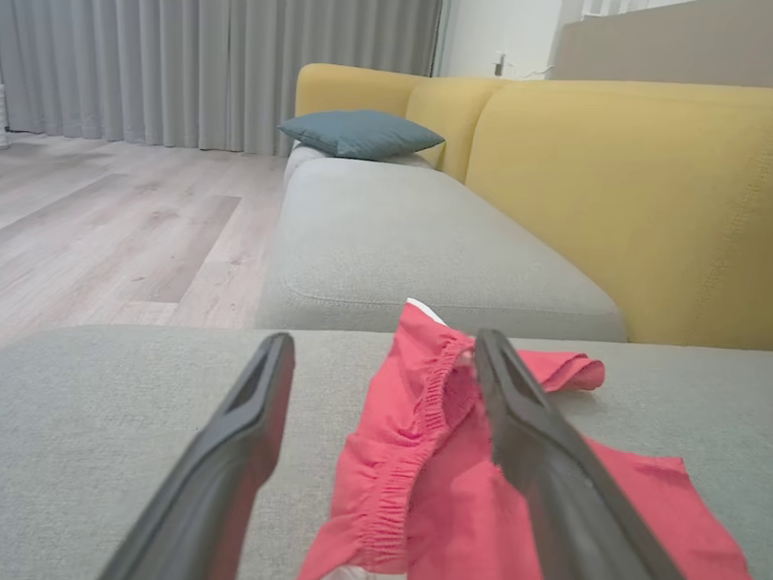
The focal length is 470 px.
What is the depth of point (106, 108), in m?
3.311
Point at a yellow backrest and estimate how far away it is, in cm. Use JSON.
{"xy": [677, 199], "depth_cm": 68.7}
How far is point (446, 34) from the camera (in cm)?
314.4
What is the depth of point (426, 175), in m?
1.456
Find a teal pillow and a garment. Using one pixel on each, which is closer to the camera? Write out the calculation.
Teal pillow: at (361, 133), depth ≈ 165.5 cm
Garment: at (439, 504), depth ≈ 25.2 cm
Compare the depths: 25.2 < 165.5
Closer to the camera: garment
